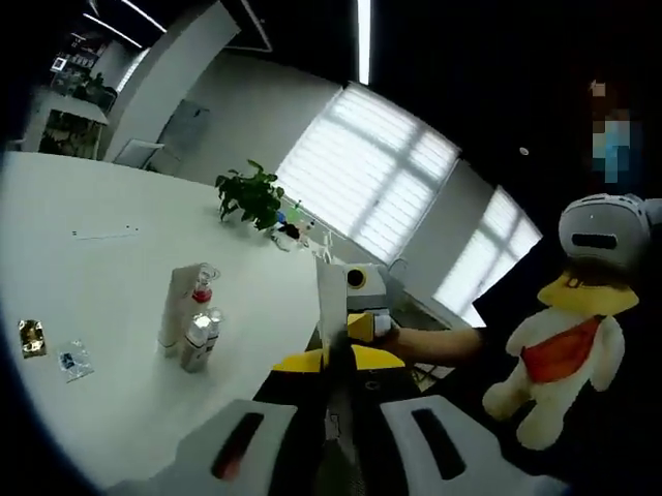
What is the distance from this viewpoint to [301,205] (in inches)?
102.05

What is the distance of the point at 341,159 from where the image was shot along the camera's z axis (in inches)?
99.29

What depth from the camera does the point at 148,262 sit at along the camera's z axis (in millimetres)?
401

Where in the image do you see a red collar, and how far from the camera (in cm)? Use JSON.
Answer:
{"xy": [203, 296], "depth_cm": 29.4}

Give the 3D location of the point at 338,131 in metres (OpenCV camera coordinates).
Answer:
(0.035, -1.457, 2.486)

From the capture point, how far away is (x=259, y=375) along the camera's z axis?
37.1 centimetres

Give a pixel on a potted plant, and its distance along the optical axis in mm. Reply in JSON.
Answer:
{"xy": [251, 196], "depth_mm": 958}

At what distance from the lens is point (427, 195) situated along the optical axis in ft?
8.239

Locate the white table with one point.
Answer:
[93,227]

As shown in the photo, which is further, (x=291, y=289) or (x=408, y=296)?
(x=408, y=296)

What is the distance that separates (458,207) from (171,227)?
2869mm

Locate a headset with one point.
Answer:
[598, 225]

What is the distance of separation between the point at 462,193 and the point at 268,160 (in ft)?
8.266

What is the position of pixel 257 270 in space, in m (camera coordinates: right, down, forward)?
(-0.308, 0.089, 0.815)

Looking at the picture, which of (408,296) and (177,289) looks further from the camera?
(408,296)

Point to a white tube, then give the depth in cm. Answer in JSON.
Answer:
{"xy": [178, 305], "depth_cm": 24.2}

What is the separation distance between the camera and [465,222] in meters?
2.467

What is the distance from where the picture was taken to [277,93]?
2.392 meters

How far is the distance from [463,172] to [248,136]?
2.871 meters

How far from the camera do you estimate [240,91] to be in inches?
93.40

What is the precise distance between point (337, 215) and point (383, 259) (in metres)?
0.767

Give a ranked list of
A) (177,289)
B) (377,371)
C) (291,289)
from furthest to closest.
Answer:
(291,289), (177,289), (377,371)
